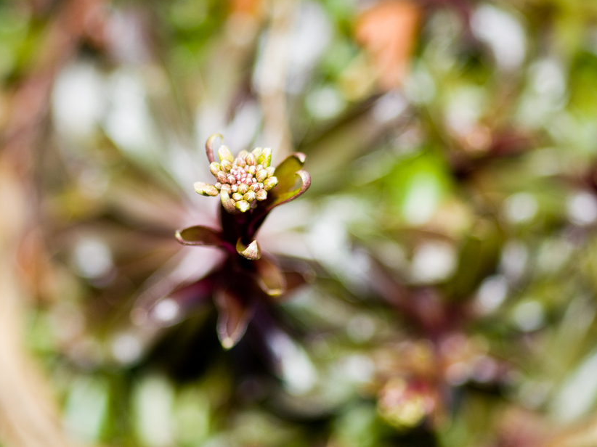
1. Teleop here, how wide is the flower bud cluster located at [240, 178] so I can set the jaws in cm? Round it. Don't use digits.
One centimetre
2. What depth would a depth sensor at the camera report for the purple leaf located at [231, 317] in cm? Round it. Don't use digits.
Eleven centimetres
